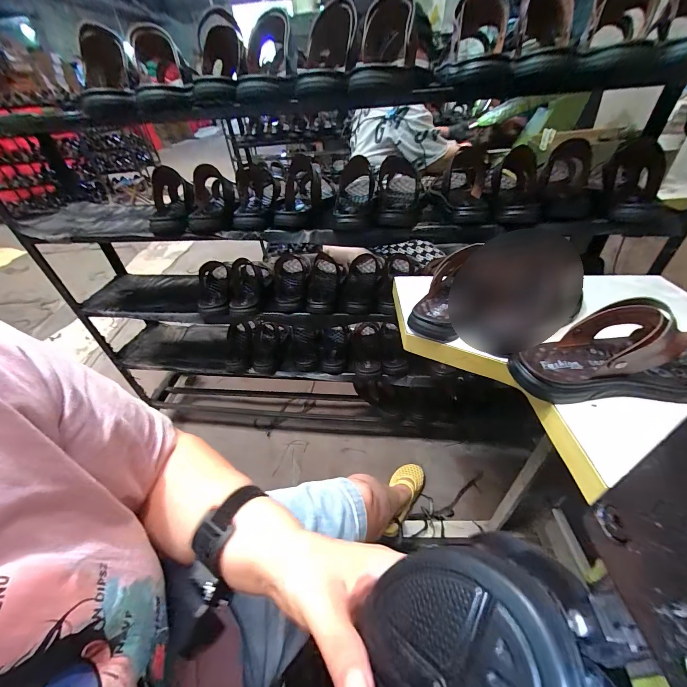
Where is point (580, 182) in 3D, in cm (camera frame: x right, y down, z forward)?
(54.3, -37.0, 70.7)

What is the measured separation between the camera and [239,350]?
3.537ft

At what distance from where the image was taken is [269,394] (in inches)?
47.97

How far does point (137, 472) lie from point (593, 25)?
0.894 meters

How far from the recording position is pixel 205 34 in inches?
24.19

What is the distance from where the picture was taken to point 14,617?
0.149 meters

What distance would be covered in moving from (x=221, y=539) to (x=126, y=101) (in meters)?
0.732

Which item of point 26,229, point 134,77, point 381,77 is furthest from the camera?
point 26,229

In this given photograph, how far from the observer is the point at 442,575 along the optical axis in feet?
0.465

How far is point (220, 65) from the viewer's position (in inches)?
25.88

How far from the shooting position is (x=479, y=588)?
0.129 metres

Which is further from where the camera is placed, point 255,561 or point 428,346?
point 428,346

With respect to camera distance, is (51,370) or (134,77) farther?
(134,77)

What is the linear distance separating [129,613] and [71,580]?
4.7 cm

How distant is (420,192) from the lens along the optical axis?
0.739 meters

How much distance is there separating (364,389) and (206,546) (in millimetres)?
859

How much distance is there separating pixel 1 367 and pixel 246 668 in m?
0.376

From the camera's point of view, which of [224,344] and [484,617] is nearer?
[484,617]

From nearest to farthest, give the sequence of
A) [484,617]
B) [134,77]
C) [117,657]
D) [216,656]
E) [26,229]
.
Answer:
[484,617] → [117,657] → [216,656] → [134,77] → [26,229]

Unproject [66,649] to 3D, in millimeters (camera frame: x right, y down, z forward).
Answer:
(-147, 162, 164)

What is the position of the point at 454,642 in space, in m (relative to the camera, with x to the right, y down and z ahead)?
(0.046, 0.124, 0.128)

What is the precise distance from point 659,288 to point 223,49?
946mm

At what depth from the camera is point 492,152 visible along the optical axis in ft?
4.684
